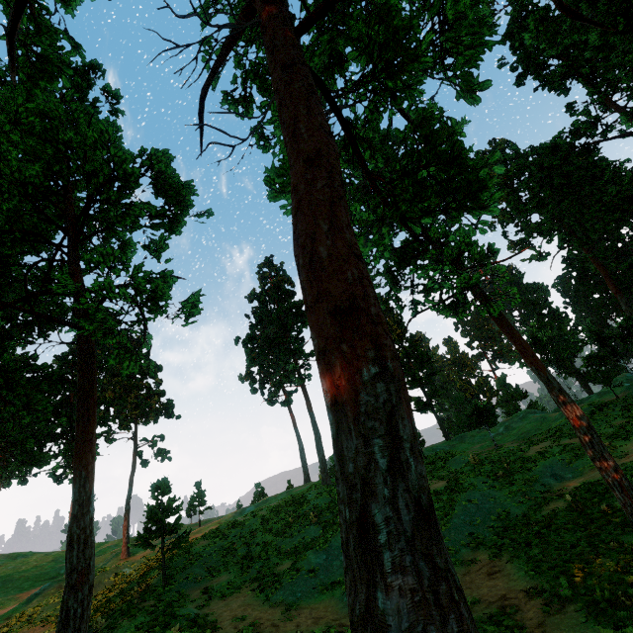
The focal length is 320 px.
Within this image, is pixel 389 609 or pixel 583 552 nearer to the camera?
pixel 389 609

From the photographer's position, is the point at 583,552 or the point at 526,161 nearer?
the point at 583,552

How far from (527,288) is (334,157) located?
246 feet

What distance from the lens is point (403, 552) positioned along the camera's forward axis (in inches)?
48.1

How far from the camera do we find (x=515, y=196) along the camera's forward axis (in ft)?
142

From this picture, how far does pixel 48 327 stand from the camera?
2128 centimetres

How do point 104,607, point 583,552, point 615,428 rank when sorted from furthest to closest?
point 615,428, point 104,607, point 583,552

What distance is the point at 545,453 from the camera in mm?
21594

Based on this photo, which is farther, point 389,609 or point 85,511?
point 85,511

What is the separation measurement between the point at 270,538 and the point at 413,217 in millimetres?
25984

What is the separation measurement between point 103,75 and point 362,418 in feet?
65.7

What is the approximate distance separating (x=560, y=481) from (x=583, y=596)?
10.7 m

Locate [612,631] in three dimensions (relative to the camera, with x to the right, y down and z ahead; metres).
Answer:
(7.45, 7.92, 7.96)

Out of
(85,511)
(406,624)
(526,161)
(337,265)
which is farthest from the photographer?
(526,161)

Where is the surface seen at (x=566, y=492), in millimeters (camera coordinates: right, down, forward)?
(12872, 9048, 16312)

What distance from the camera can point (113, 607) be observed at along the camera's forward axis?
64.5 ft

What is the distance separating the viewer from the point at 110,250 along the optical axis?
9.02 metres

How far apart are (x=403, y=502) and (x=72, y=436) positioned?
44.7m

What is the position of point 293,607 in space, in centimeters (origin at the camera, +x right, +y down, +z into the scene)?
(-106, 1324, 1438)

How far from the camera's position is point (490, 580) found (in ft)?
40.6

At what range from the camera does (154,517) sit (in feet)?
68.7

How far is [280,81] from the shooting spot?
10.2ft

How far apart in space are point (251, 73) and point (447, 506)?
2216cm
